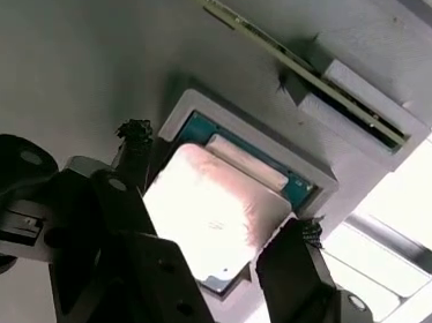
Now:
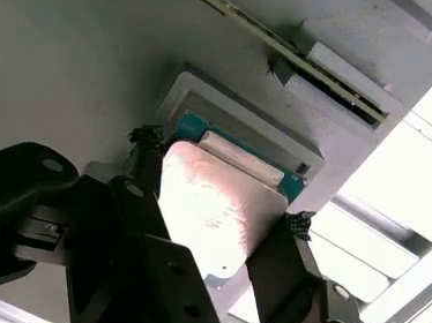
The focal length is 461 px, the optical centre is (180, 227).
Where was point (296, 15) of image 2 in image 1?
[309, 28]
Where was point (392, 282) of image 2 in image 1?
[403, 300]
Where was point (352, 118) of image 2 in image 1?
[370, 139]
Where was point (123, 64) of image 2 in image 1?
[123, 78]
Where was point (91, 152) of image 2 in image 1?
hidden
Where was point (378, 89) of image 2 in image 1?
[397, 108]
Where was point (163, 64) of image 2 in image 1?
[166, 78]
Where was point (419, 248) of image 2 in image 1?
out of view
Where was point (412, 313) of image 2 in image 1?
out of view
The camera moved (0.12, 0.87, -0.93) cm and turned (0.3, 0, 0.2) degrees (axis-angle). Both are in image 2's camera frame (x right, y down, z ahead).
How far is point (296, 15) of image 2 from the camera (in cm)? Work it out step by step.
Same point in image 1: (309, 28)
Lens distortion: small
Corrected for the turn = (309, 28) rotated by (-0.3, 0, -0.2) degrees = (308, 30)
Disparity in y = 30 - 15 = 15 px
Pixels from centre = 30 - 227 = -197 px
Depth = (focal length · move down - pixels from centre · move ahead) / disparity = (461 · 0.87 - (-197) · (-0.93)) / 15 = (401.07 - 183.21) / 15 = 217.86 / 15 = 14.5 cm
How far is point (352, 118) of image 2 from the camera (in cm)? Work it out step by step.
Same point in image 1: (370, 139)
Lens distortion: small
Corrected for the turn = (370, 139) rotated by (-0.3, 0, -0.2) degrees = (370, 141)
Disparity in y = 141 - 118 = 23 px
Pixels from centre = 141 - 227 = -86 px
Depth = (focal length · move down - pixels from centre · move ahead) / disparity = (461 · 0.87 - (-86) · (-0.93)) / 23 = (401.07 - 79.98) / 23 = 321.09 / 23 = 14.0 cm
